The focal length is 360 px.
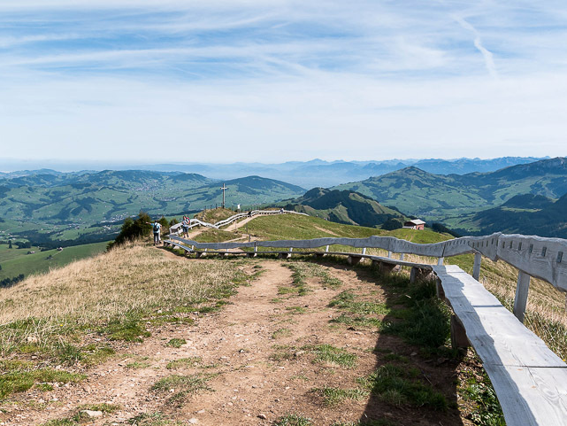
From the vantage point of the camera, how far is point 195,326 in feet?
33.1

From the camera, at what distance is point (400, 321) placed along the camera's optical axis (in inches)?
342

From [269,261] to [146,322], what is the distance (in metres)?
14.1

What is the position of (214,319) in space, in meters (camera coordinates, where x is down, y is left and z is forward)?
(3.25, 2.10, 10.76)

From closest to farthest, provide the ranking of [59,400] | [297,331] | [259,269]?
[59,400], [297,331], [259,269]

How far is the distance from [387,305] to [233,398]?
6106mm

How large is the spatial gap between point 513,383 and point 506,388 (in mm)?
105

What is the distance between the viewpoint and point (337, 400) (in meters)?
5.15

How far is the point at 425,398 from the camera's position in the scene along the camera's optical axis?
16.5 ft

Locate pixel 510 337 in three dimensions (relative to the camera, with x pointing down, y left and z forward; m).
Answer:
(1.65, -2.99, 4.72)

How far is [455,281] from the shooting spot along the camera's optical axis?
7765mm

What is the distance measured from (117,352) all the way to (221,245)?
21926mm

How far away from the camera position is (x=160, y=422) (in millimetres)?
4631

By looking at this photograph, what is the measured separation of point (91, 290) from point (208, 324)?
9.17 meters

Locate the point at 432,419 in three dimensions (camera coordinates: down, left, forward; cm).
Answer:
(272, -196, 470)

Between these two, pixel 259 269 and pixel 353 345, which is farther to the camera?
pixel 259 269

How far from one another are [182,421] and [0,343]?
5418mm

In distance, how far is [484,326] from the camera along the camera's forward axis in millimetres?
5100

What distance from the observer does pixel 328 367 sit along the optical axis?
20.9 feet

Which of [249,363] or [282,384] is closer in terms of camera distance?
[282,384]

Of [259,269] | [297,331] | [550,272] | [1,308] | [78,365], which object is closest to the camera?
[550,272]

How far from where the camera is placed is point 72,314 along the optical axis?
10.3 m
